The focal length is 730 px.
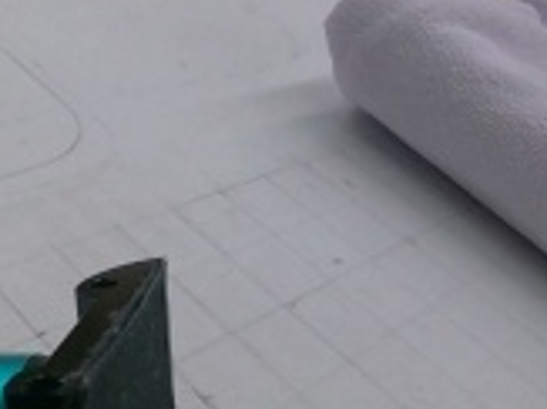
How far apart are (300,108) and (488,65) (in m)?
0.08

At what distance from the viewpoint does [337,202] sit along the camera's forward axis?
0.802 feet

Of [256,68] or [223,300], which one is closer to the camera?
[223,300]

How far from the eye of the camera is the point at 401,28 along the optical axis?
0.26 metres

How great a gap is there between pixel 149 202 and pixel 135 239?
1.8 centimetres

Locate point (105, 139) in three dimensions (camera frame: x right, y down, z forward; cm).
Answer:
(-5.4, -2.1, 24.1)

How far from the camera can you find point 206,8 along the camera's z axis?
350mm

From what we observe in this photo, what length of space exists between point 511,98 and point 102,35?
0.16 meters

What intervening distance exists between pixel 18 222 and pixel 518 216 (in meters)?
0.15

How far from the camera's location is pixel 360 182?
25.9 centimetres

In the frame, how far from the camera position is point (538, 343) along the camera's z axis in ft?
0.69

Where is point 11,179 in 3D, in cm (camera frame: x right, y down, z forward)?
(-7.4, -0.7, 21.2)

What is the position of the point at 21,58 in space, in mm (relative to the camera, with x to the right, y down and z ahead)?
(-90, -51, 271)

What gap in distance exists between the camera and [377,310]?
204 mm

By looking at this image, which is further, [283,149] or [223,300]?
[283,149]

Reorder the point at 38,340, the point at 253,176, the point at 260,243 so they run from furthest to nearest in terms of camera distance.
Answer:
the point at 253,176
the point at 260,243
the point at 38,340

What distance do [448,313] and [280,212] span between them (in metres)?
0.06

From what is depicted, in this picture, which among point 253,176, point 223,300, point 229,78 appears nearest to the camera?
point 223,300

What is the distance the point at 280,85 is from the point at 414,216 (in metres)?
0.09

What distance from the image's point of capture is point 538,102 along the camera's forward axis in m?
0.24

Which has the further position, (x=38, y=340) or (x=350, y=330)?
(x=350, y=330)

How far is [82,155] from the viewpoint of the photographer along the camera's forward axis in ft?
0.75

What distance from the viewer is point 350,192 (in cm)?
25.2
